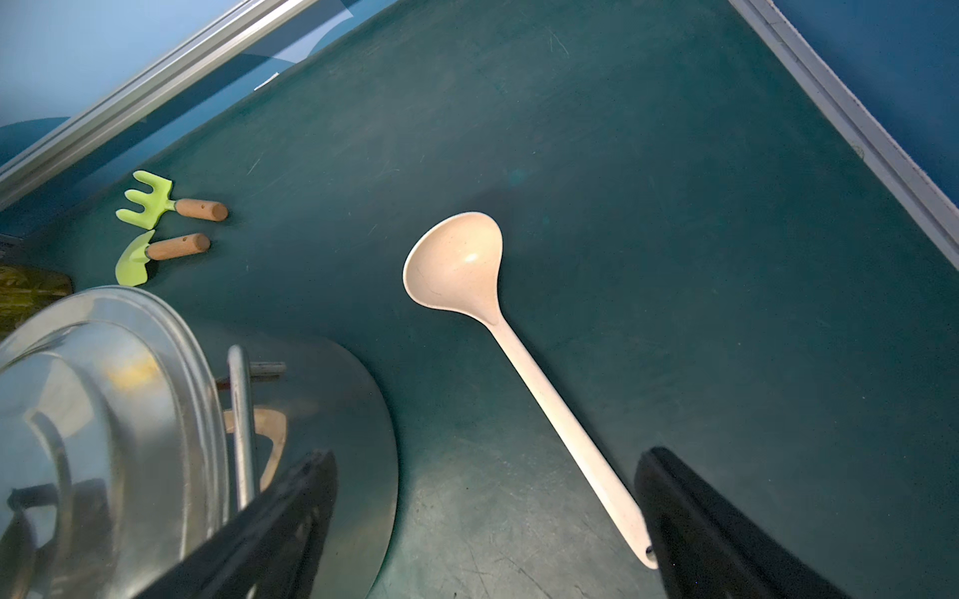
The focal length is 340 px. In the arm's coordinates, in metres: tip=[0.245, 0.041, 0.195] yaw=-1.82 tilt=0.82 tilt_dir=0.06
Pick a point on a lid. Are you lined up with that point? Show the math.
Lid: pixel (115, 489)
Going straight down, the gripper lands at: (551, 428)
Error right in the picture: about -0.164 m
Error up in the picture: about -0.017 m
Picture right, in the arm's axes = (cos(yaw), sin(yaw)) = (cos(-1.82), sin(-1.82)) = (-0.247, -0.969)
Picture up, in the arm's axes = (-sin(yaw), cos(yaw)) = (0.969, -0.247)
Move = error right * picture right + error up * picture up = -0.164 * (-0.247, -0.969) + (-0.017) * (0.969, -0.247) = (0.024, 0.163) m
Goal = tip + move = (0.245, 0.041) + (0.024, 0.163) = (0.269, 0.204) m
Length of the move = sqrt(0.024^2 + 0.163^2) = 0.165 m
Lined up (within 0.02 m)? 0.165 >= 0.02, so no
